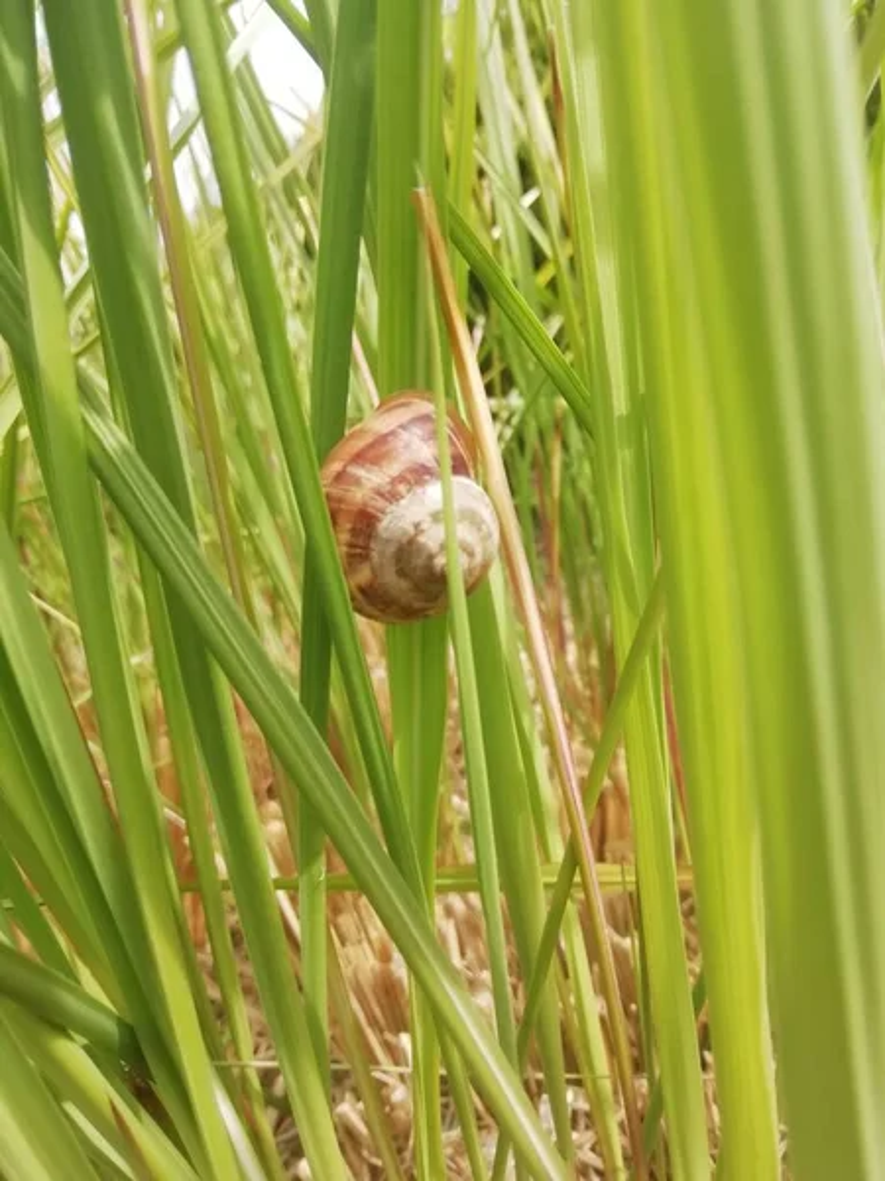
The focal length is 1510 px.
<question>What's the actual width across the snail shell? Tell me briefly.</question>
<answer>I'd say 1.2 inches.</answer>
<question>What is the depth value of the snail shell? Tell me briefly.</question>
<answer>Estimated at 8.4 inches.</answer>
